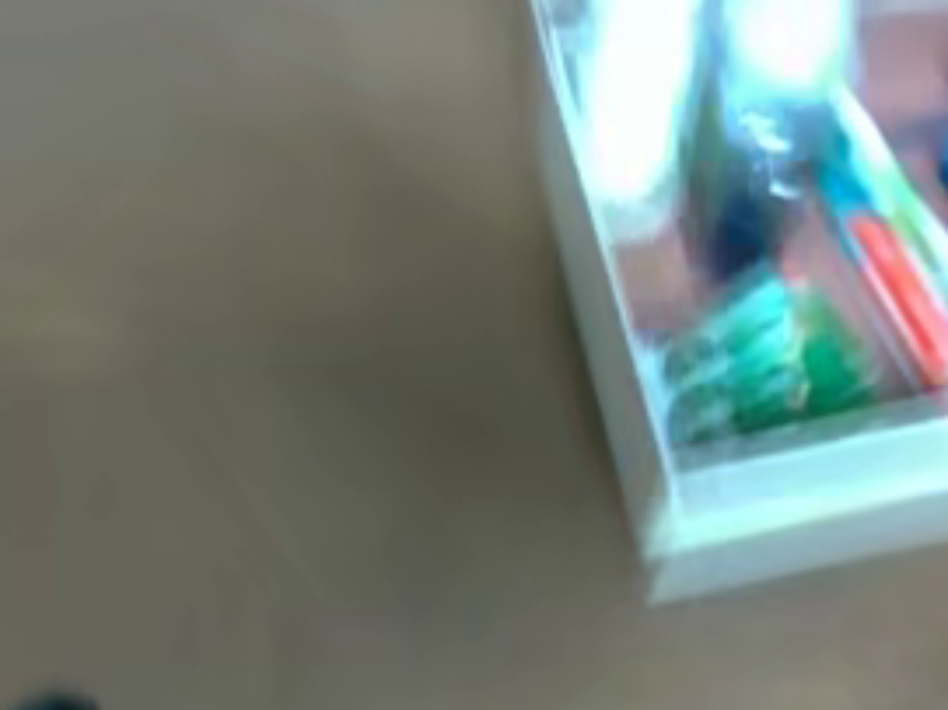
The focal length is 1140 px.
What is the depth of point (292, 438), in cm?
42.0
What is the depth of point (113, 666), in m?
0.381
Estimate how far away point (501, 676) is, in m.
0.389
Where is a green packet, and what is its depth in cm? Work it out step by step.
Location: (767, 365)
Endpoints: (742, 283), (778, 426)
Apparent size = √((778 − 742)² + (426 − 283)²) = 147 px
Physical size ≈ 5.4 cm
Depth = focal length × physical size / apparent size = 1140 × 5.4 / 147 = 41.9 cm
